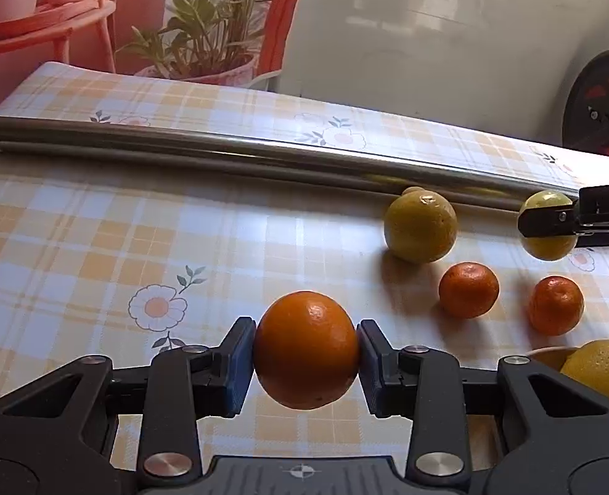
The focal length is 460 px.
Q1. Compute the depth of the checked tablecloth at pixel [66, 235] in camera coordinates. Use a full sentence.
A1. In camera coordinates, the checked tablecloth at pixel [66, 235] has a depth of 0.256 meters.

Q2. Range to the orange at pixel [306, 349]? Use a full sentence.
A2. In camera coordinates, the orange at pixel [306, 349] has a depth of 0.129 meters.

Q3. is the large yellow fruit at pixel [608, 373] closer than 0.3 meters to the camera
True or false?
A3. true

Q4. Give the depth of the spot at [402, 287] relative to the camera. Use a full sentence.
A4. The spot at [402, 287] sits 0.278 meters from the camera.

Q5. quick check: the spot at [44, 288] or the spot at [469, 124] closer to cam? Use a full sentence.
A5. Of the two, the spot at [44, 288] and the spot at [469, 124], the one nearest the camera is the spot at [44, 288].

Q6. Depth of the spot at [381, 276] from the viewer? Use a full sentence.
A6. Measured from the camera, the spot at [381, 276] is 0.281 meters away.

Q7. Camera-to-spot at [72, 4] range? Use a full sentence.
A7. The spot at [72, 4] sits 0.629 meters from the camera.

